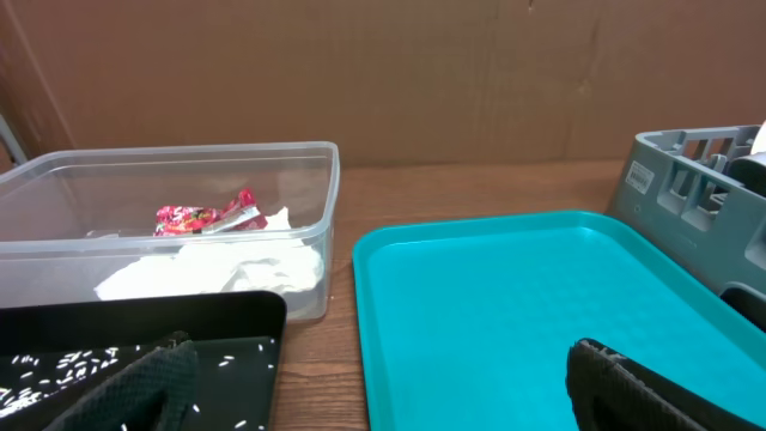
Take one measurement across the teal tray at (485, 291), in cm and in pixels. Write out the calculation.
Real size ≈ 30.4 cm
Opposite edges: (360, 326), (741, 317)
Size in the image = √((741 - 360)² + (326 - 317)²) = 381 px
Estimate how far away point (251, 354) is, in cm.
29.9
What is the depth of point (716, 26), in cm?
53.4
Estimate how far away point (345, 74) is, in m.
0.553
